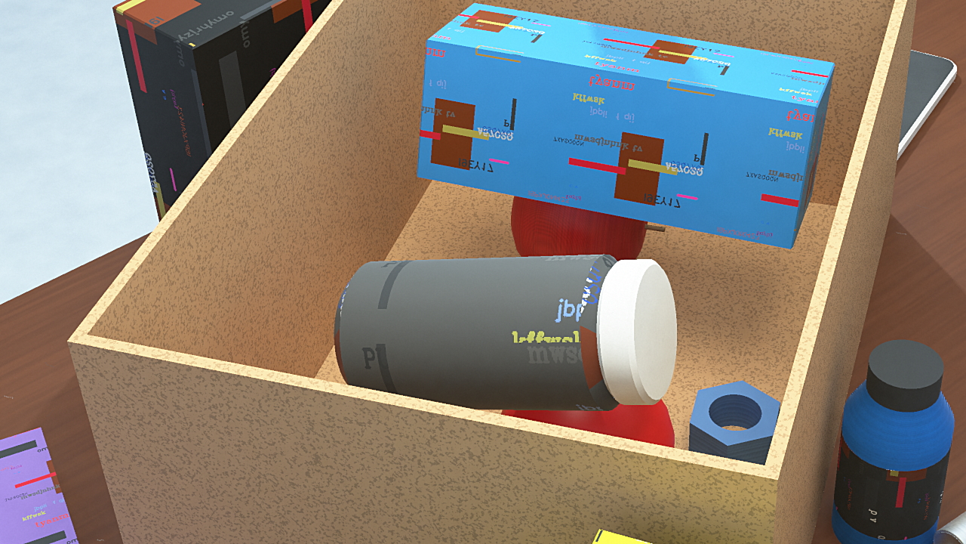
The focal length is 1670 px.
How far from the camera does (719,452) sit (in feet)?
2.503

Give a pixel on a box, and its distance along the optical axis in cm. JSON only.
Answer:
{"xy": [624, 122], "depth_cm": 75.6}

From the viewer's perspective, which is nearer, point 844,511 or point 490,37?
point 844,511

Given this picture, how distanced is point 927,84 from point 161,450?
56.6 cm

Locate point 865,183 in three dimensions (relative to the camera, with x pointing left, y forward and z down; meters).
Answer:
(-0.160, 0.699, -0.037)

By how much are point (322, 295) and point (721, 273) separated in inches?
8.36

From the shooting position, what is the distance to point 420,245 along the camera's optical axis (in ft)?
3.005

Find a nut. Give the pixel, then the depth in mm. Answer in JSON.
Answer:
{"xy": [733, 412], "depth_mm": 789}

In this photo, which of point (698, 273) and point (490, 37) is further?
point (698, 273)

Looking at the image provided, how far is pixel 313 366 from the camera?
833 mm

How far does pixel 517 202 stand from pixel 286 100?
15.2 cm

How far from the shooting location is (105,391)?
2.037ft

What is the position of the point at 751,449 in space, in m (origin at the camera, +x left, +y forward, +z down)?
(-0.122, 0.761, 0.081)

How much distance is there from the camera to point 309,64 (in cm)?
76.7

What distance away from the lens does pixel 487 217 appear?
3.059ft

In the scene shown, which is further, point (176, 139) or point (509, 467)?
point (176, 139)

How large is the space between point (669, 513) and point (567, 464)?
38mm

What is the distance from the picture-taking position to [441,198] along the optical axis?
37.34 inches

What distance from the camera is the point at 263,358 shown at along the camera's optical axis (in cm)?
77.1
